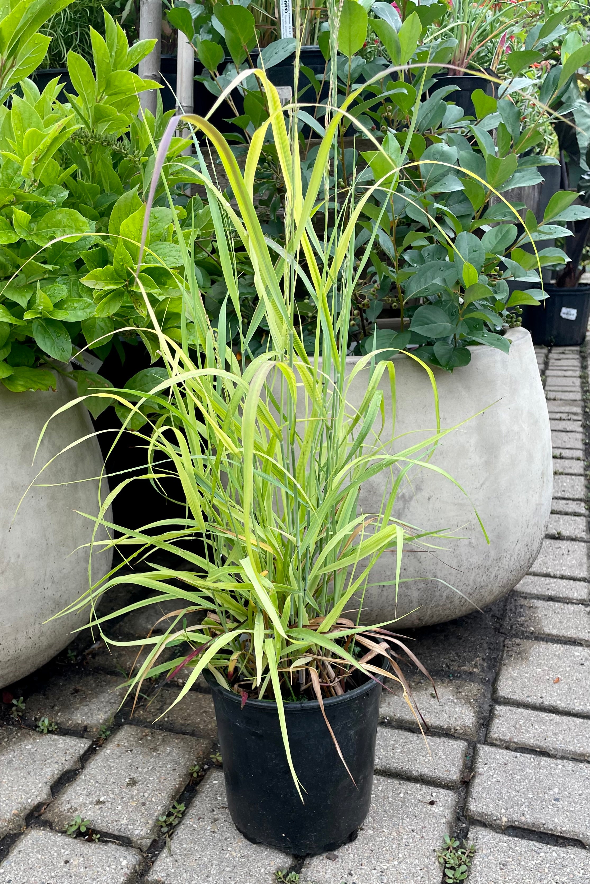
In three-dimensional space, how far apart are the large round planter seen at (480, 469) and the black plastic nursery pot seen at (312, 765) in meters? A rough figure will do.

My estimate is 0.6 m.

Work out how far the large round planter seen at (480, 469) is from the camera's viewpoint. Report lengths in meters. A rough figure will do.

Its depth is about 1.7 m.

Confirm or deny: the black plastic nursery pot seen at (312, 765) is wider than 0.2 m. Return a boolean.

True

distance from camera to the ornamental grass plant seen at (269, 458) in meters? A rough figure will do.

The depth is 1.3 m.

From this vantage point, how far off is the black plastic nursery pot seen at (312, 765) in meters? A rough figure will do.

About 1.3 m from the camera.

